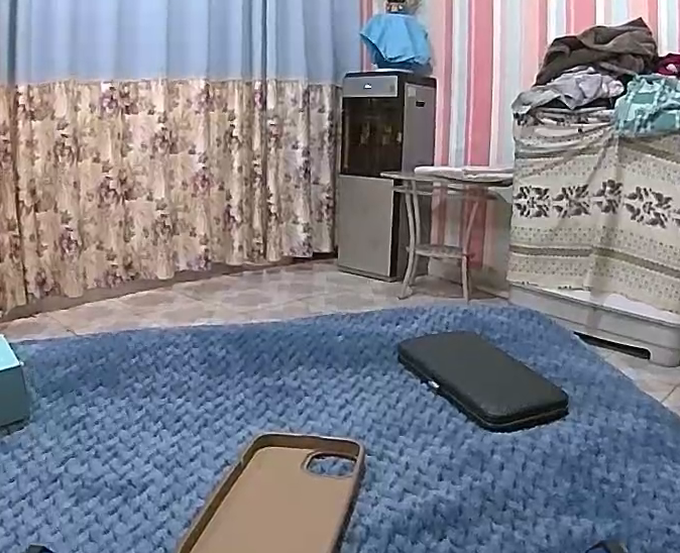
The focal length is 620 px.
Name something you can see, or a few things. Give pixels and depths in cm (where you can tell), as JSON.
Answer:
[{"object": "brown phone case", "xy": [271, 520], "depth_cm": 31.8}, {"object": "black pouch", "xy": [483, 381], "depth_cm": 48.2}, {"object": "water dispenser", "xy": [385, 170]}]

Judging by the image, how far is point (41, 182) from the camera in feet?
7.736

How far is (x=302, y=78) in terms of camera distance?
10.260ft

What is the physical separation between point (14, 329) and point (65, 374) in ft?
6.606

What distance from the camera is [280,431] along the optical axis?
16.82 inches

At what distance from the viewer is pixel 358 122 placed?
315.1cm

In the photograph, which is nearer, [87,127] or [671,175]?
[671,175]

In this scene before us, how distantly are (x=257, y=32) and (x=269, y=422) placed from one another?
282.0 cm

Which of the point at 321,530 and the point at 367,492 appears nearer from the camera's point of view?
the point at 321,530

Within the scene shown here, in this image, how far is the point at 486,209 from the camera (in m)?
2.853

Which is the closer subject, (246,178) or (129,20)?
(129,20)

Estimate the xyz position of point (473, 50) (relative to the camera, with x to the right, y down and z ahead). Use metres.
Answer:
(0.661, -1.140, 2.932)

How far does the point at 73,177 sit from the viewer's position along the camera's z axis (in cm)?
246.0

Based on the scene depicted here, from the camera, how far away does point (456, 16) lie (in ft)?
9.733

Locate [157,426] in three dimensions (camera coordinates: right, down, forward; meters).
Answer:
(-0.132, 0.106, 0.429)

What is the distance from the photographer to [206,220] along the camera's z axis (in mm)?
2962

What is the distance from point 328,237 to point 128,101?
1.335 metres

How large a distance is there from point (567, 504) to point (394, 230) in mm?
2743
